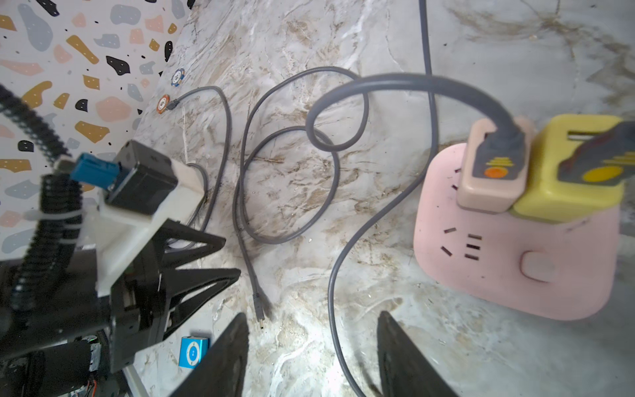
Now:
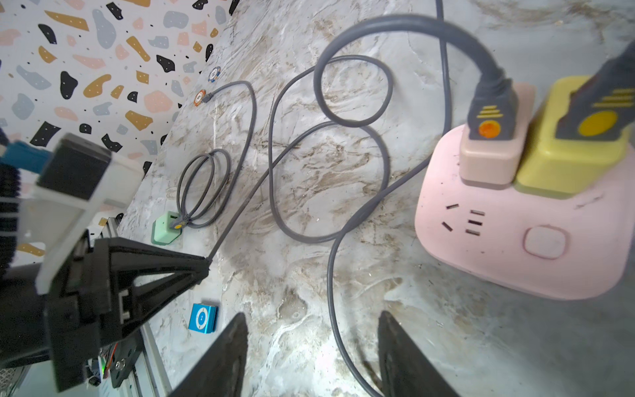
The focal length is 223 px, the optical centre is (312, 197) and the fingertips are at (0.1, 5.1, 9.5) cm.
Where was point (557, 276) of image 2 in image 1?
[551, 298]
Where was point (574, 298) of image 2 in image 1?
[568, 319]
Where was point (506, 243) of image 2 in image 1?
[503, 267]
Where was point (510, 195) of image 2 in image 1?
[504, 220]
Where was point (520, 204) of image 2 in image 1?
[514, 228]
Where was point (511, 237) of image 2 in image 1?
[508, 261]
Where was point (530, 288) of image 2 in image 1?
[529, 311]
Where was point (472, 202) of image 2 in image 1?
[469, 226]
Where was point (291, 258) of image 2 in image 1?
[286, 282]
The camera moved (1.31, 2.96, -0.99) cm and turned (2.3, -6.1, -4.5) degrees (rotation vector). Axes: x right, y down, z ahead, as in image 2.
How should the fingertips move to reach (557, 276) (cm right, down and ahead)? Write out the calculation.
In image 1: (551, 298)
Lens distortion: small
Without the rotation = (551, 298) rotated by (-2.3, 6.1, 4.5) degrees = (605, 346)
Parallax in y = 346 − 276 = 70 px
Pixels from centre = 346 − 197 = 149 px
Depth = (focal length × move down − pixels from centre × move ahead) ÷ parallax = (223 × 2.96 − 149 × (-0.99)) ÷ 70 = (660.08 − (-147.51)) ÷ 70 = 807.59 ÷ 70 = 11.5 cm
Right of the camera ≈ 12.6 cm
Down from the camera ≈ 3.8 cm
Offset = (right, down, depth) − fingertips = (12.6, 3.8, 11.5) − (0.1, 5.1, 9.5) = (12.5, -1.3, 2.0) cm
Would the fingertips close on that exact spot? no
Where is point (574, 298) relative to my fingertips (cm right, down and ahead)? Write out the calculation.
In image 1: (568, 319)
Lens distortion: small
Without the rotation = (568, 319) rotated by (-2.3, 6.1, 4.5) degrees = (626, 374)
Parallax in y = 374 − 298 = 76 px
Pixels from centre = 374 − 197 = 177 px
Depth = (focal length × move down − pixels from centre × move ahead) ÷ parallax = (223 × 2.96 − 177 × (-0.99)) ÷ 76 = (660.08 − (-175.23)) ÷ 76 = 835.31 ÷ 76 = 11.0 cm
Right of the camera ≈ 12.9 cm
Down from the camera ≈ 4.7 cm
Offset = (right, down, depth) − fingertips = (12.9, 4.7, 11.0) − (0.1, 5.1, 9.5) = (12.8, -0.4, 1.5) cm
Would the fingertips close on that exact spot? no
